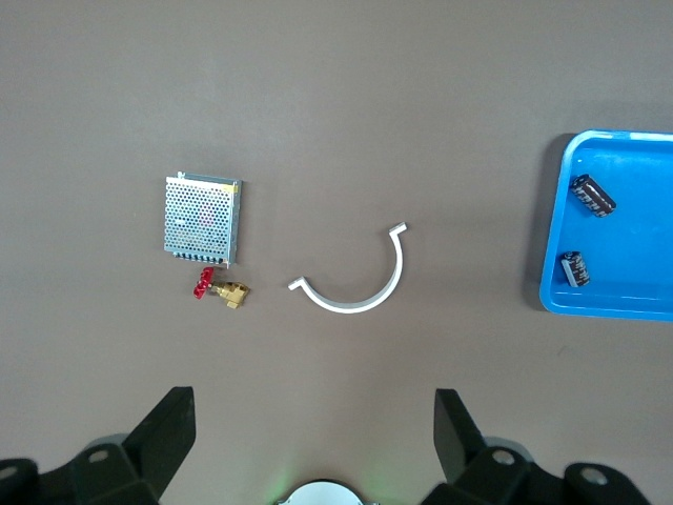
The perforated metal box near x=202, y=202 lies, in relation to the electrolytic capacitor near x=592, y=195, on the left side of it in the image.
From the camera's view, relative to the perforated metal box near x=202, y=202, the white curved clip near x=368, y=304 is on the right.
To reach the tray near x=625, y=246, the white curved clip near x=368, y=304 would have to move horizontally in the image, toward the right.
